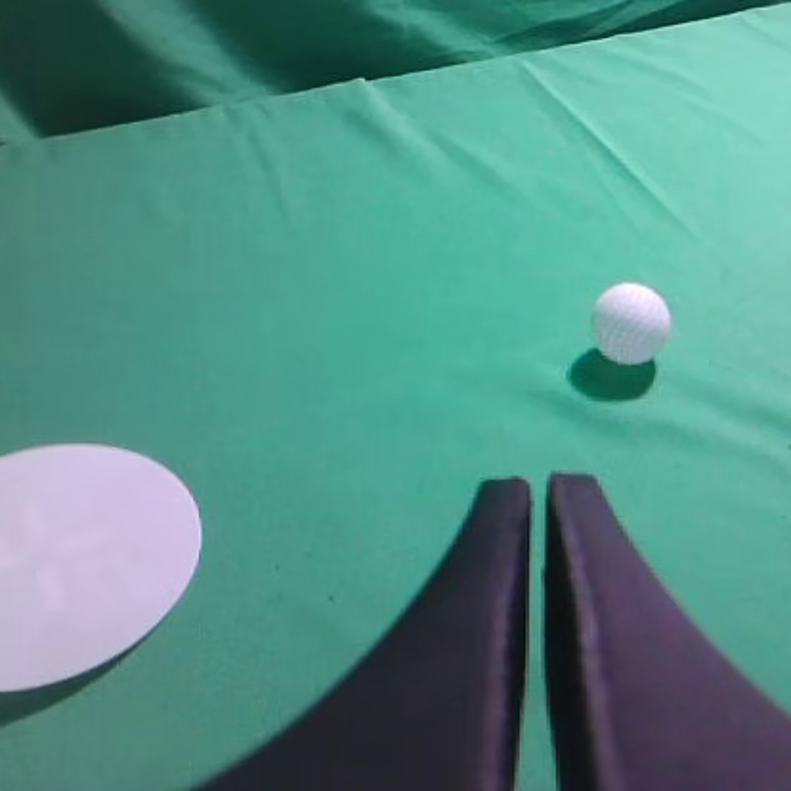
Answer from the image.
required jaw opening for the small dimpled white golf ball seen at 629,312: 3.6 cm
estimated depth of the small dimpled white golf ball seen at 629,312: 44.9 cm
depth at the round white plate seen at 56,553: 38.0 cm
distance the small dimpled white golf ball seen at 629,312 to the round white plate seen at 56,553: 26.5 cm
